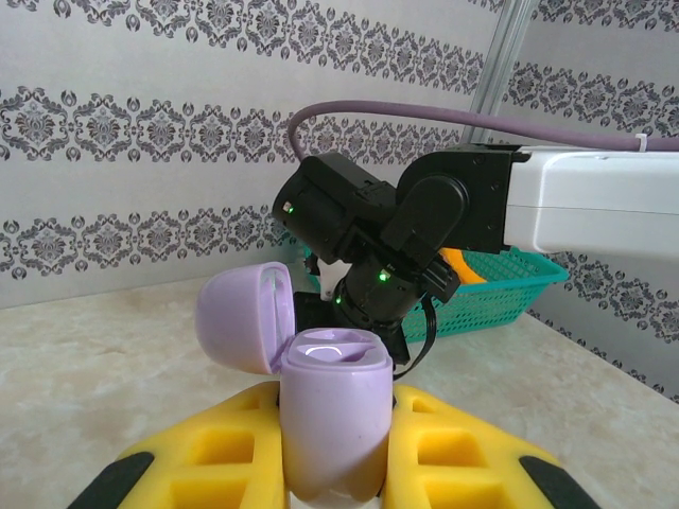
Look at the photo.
[request] Pixel (363, 428) and pixel (486, 140): which is further from the camera?
[reply] pixel (486, 140)
[request] Which sits further from the lens, pixel (401, 21) or pixel (433, 209)?
[reply] pixel (401, 21)
[request] Checking: how far is pixel (267, 34) from my camera right now? Roughly is fine.
[reply] approximately 20 inches
[request] What's the camera depth reading for pixel (23, 435)? Roughly is fine.
[reply] approximately 13 inches
